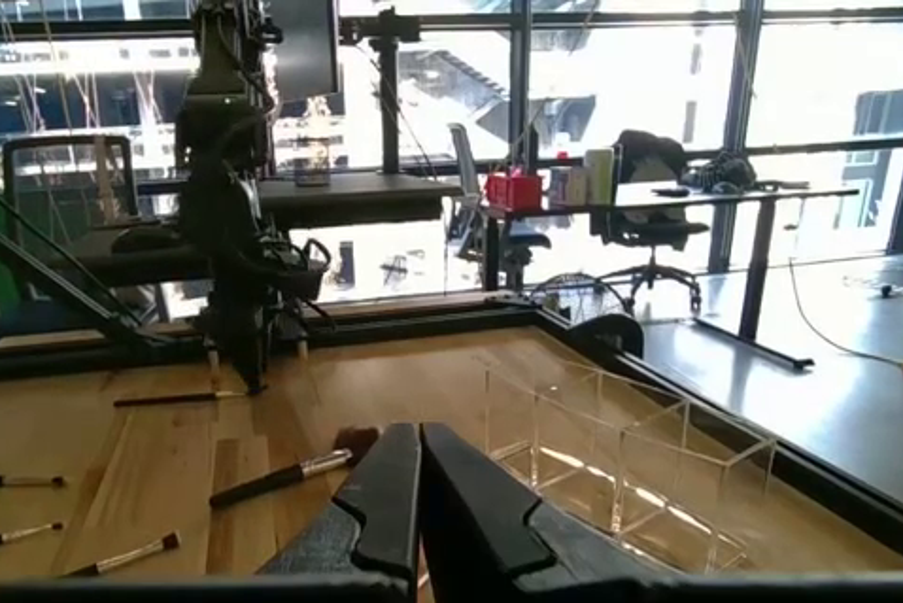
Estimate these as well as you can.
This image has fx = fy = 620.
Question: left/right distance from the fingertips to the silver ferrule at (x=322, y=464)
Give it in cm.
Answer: left: 4.5

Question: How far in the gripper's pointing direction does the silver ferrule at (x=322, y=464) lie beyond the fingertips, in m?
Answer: 0.324

